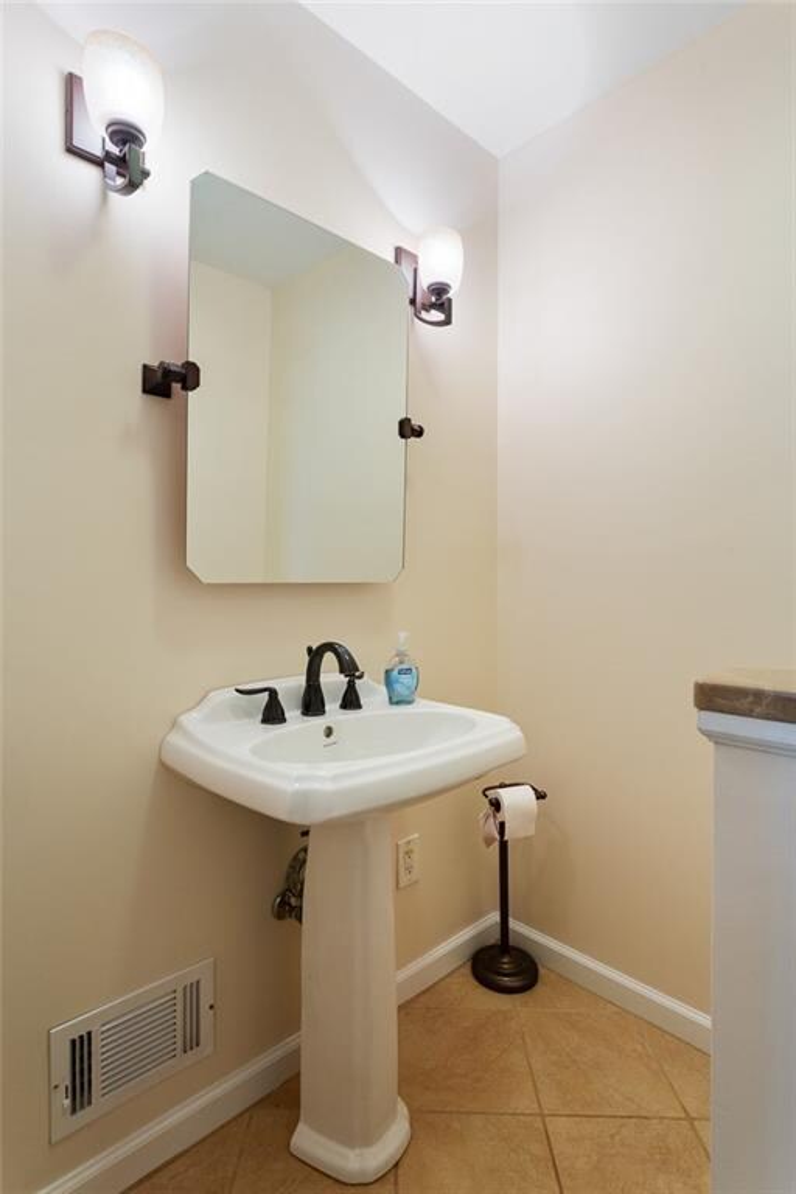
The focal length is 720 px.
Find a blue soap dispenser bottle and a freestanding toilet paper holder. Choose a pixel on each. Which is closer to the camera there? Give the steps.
Blue soap dispenser bottle: pixel (401, 673), depth: about 161.9 cm
Freestanding toilet paper holder: pixel (502, 953), depth: about 194.8 cm
Comparison: 161.9 < 194.8
Closer: blue soap dispenser bottle
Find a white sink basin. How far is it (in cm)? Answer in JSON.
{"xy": [344, 876], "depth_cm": 133.9}
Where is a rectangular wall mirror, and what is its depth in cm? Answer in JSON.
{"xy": [291, 398], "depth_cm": 158.9}
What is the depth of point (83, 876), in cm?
129.0
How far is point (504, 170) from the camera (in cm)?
206.9
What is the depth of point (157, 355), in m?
1.38
